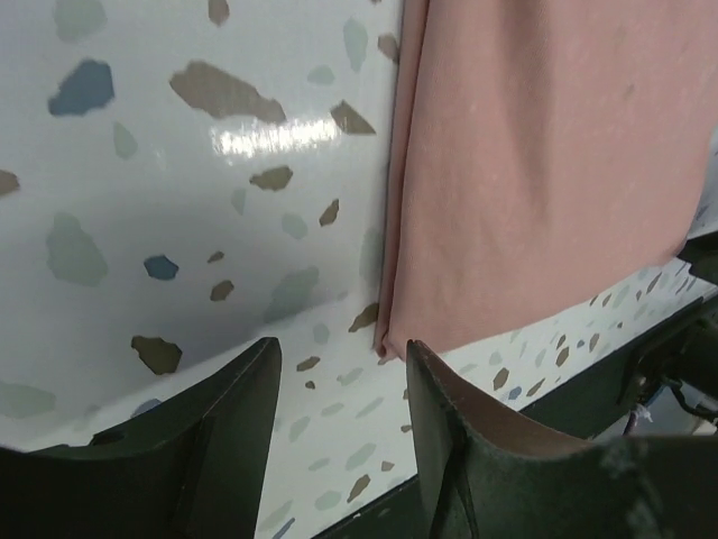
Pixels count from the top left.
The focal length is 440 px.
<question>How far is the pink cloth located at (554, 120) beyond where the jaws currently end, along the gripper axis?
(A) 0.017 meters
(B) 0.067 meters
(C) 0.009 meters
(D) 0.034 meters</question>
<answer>(B) 0.067 meters</answer>
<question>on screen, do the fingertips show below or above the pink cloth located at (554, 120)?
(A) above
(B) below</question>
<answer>(B) below</answer>
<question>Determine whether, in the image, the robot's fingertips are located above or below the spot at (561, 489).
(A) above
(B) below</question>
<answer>(A) above</answer>
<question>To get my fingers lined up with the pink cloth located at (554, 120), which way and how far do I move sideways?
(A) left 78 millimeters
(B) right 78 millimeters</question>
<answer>(B) right 78 millimeters</answer>
